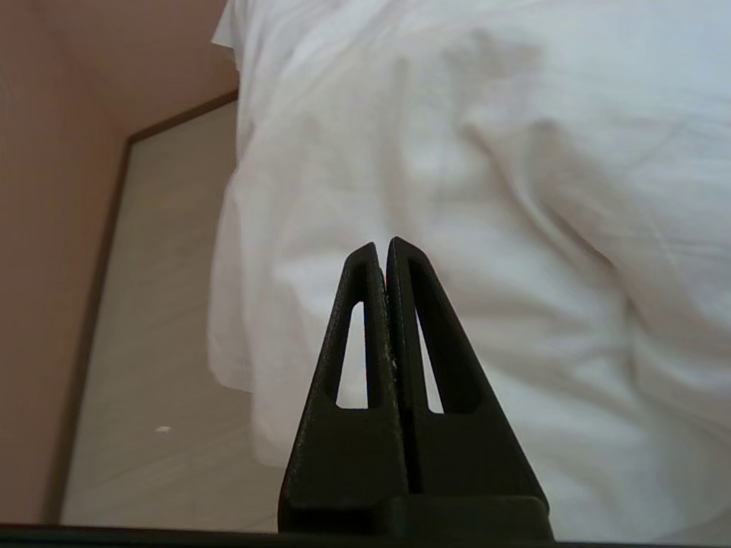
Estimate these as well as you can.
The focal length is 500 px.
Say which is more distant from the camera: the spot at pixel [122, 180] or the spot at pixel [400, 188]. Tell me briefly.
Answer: The spot at pixel [122, 180] is deeper.
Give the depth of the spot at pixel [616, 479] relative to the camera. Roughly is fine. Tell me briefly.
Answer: Close to 207mm.
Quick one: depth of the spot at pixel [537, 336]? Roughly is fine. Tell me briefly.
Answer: Somewhere near 208mm.
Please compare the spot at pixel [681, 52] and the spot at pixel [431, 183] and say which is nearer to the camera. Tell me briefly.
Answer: The spot at pixel [681, 52], it seems.
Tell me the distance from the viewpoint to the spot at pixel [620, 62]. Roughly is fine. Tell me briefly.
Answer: Around 180mm.
